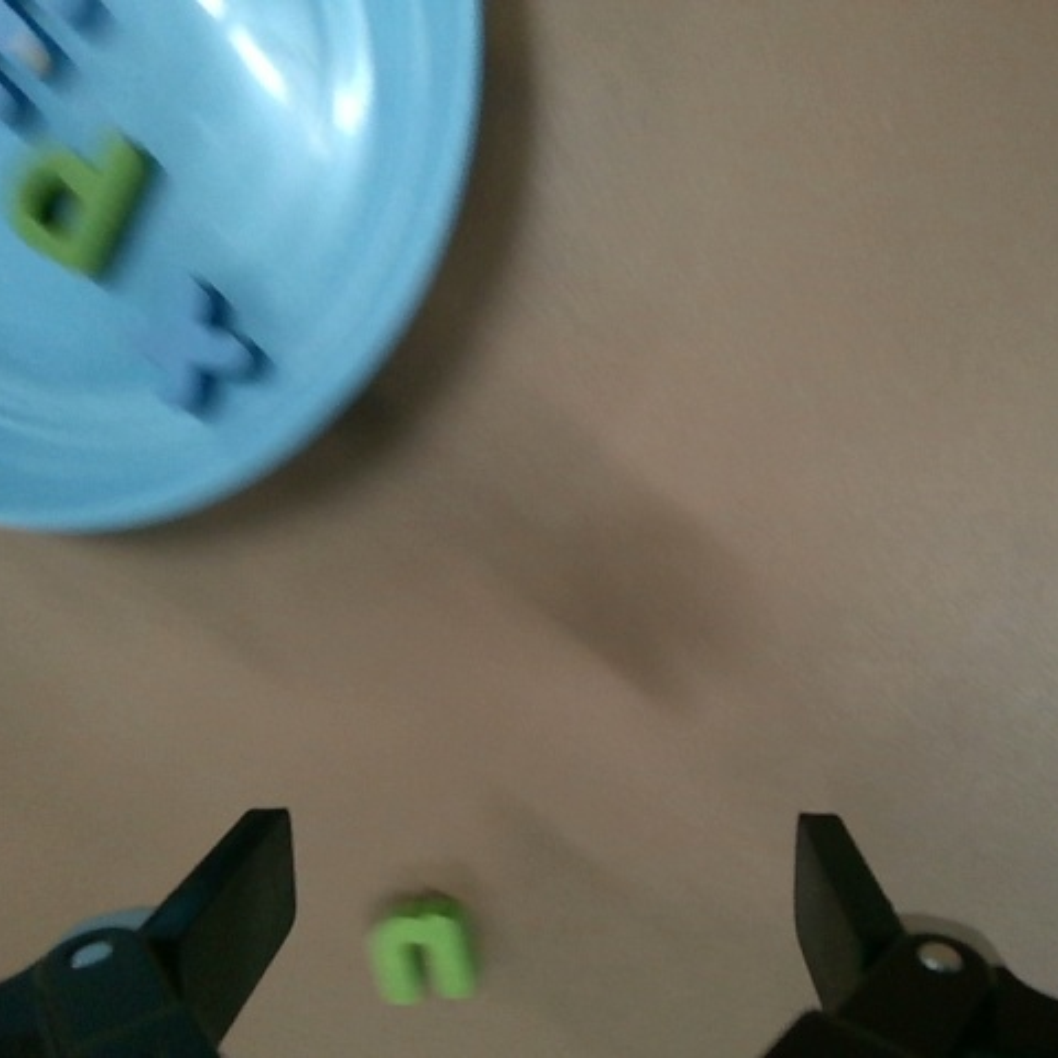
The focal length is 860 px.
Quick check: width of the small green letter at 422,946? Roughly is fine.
3 centimeters

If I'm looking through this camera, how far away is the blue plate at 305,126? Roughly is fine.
19 centimeters

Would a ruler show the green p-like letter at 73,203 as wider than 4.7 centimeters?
nope

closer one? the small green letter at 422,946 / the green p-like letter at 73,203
the green p-like letter

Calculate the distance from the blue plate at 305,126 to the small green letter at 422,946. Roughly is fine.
20 centimeters

